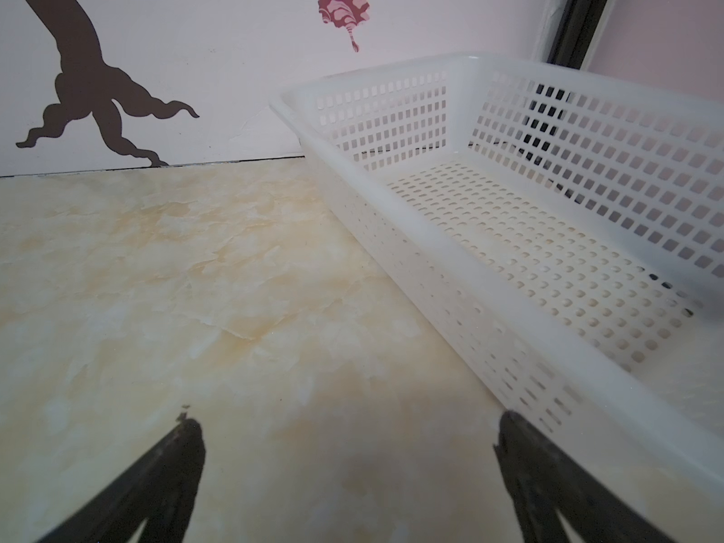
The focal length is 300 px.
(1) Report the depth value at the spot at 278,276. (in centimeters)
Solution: 25.7 centimeters
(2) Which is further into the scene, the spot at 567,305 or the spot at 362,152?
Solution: The spot at 362,152
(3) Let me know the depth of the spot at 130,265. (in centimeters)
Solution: 26.9 centimeters
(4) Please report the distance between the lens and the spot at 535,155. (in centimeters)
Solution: 32.2 centimeters
